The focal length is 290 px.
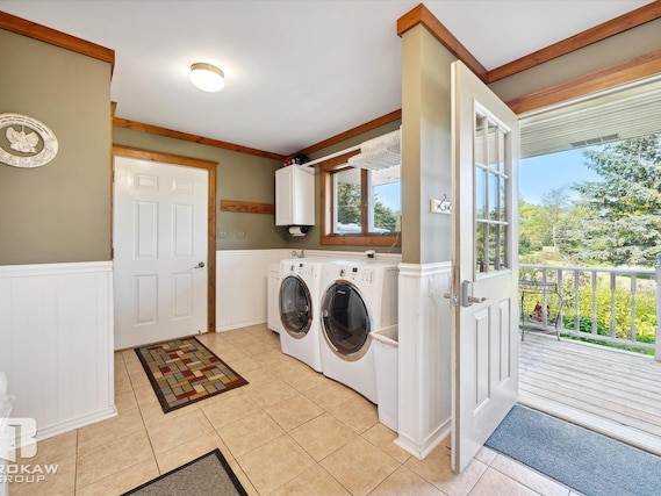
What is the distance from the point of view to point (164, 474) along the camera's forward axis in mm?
1457

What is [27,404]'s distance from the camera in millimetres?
1750

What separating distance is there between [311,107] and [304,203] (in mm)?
1261

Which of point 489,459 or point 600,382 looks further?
point 600,382

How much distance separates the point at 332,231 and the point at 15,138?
266 cm

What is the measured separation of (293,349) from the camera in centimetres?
281

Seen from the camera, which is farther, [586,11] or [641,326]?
[641,326]

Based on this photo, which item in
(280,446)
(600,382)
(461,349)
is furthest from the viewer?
(600,382)

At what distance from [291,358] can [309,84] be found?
2.47m

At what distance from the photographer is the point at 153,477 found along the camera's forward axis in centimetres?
144

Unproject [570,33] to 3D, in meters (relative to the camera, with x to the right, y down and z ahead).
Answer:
(1.44, -1.28, 1.63)

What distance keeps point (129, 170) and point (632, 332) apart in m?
5.67

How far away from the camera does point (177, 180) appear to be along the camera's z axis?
136 inches

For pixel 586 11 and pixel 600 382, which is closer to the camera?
pixel 586 11

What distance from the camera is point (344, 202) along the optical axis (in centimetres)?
351

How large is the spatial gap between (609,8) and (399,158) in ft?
4.79

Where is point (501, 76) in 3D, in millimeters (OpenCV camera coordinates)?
(1230, -1234, 1992)

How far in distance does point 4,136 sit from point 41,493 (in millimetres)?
1816

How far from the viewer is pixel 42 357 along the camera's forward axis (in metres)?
1.78

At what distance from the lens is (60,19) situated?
172 cm

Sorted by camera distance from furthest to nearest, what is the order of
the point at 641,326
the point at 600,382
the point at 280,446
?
the point at 641,326, the point at 600,382, the point at 280,446

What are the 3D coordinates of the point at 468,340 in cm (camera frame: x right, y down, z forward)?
(70, 46, 140)

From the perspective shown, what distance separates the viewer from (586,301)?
359cm
